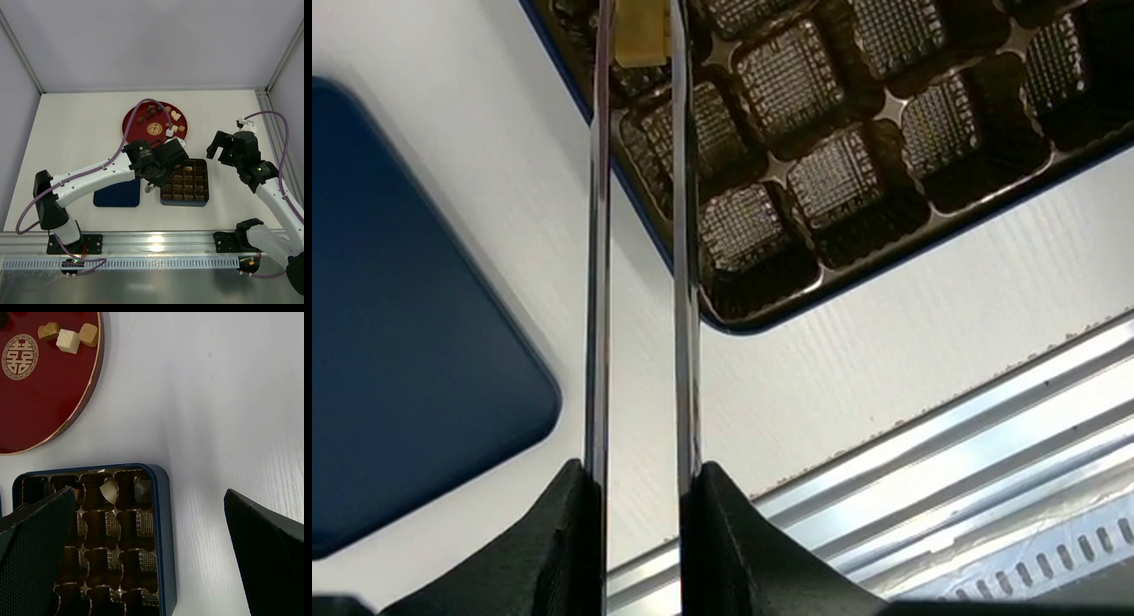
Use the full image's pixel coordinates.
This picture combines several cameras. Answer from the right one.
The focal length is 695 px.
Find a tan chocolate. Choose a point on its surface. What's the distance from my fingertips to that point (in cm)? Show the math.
Where the fingertips would meet: at (642, 482), depth ≈ 14.9 cm
Tan chocolate: at (641, 32), depth ≈ 13.7 cm
Forward = object depth − fingertip depth = 13.7 − 14.9 = -1.2 cm
Right of the fingertips ≈ 0.0 cm
Down from the fingertips ≈ -9.1 cm
Total distance = √(forward² + right² + down²) = √((-1.2)² + 0.0² + (-9.1)²) = 9.2 cm
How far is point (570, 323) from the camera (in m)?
0.32
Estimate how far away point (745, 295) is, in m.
0.28
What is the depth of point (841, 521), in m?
0.36
